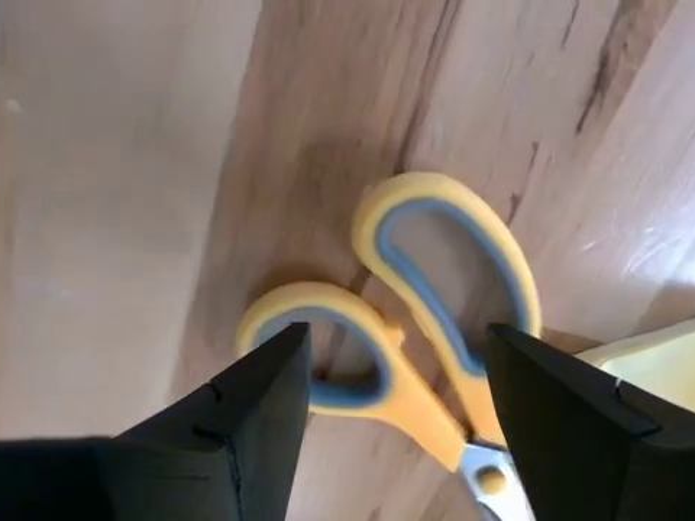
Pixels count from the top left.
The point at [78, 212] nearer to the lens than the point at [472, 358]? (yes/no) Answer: Yes.
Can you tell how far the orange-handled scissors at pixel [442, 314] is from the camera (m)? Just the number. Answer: 0.130
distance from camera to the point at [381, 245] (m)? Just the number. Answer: 0.119
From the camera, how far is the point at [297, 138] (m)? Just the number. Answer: 0.108
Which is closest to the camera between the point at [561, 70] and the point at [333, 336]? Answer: point at [561, 70]
